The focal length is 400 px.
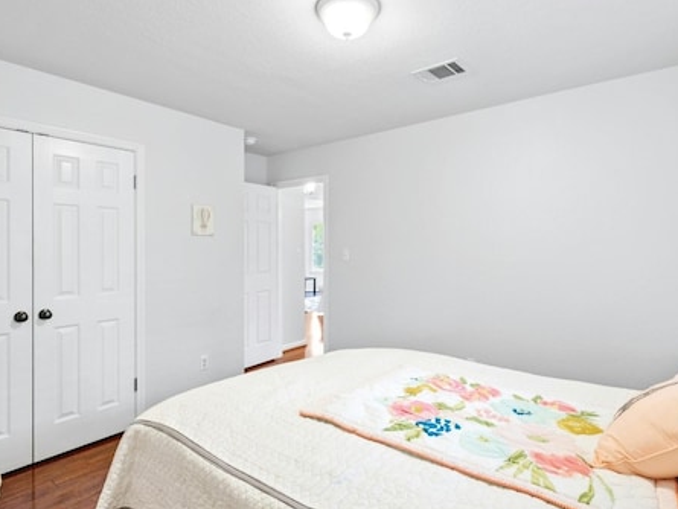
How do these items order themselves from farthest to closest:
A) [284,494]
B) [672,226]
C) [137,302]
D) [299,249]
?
[299,249], [137,302], [672,226], [284,494]

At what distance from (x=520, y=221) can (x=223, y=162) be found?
8.31 ft

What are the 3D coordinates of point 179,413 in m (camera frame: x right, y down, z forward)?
(-0.61, 0.61, 1.53)

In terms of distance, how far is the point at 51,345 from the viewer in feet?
8.35

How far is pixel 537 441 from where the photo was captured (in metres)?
1.31

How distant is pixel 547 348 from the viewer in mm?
2952

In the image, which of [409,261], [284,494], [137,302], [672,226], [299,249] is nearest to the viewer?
[284,494]

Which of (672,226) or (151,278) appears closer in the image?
(672,226)

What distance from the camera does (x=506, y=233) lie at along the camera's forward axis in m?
3.14

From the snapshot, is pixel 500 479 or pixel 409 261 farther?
pixel 409 261

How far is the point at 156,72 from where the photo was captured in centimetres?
249

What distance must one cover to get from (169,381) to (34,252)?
4.51 ft

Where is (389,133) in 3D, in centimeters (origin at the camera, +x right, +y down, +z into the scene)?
(47, -113, 376)

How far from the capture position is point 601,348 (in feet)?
9.02

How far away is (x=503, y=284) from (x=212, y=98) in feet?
8.56

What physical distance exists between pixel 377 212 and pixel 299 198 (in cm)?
187

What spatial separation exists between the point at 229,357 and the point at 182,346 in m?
0.52

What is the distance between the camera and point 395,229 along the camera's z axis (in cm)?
374

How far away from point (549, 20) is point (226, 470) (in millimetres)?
2351

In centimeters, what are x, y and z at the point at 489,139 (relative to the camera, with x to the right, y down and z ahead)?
(119, -91, 320)

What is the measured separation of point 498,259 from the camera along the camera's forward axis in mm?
3173

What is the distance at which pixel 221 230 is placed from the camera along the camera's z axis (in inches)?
141

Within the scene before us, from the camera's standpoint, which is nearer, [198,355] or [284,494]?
[284,494]
